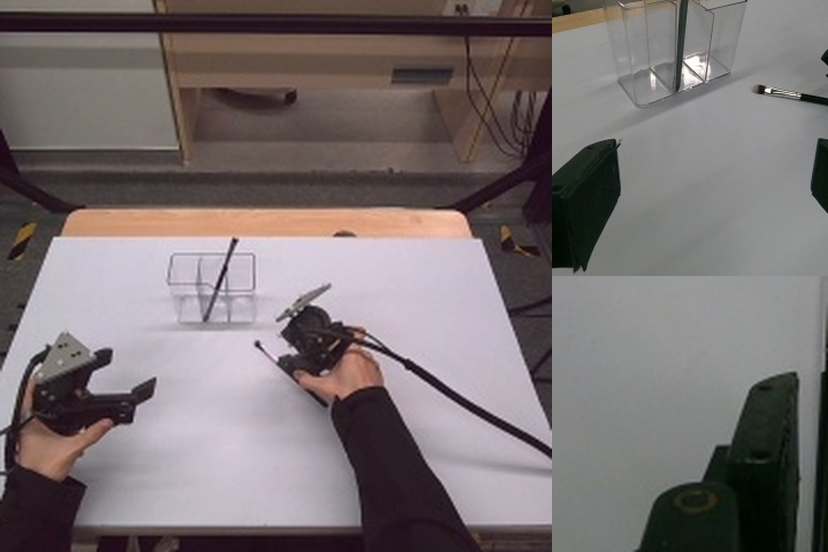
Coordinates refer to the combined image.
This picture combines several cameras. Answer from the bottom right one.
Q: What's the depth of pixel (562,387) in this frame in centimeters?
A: 16.0
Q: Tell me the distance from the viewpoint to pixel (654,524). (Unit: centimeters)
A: 6.9
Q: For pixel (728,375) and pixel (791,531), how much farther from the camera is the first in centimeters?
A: 6.5
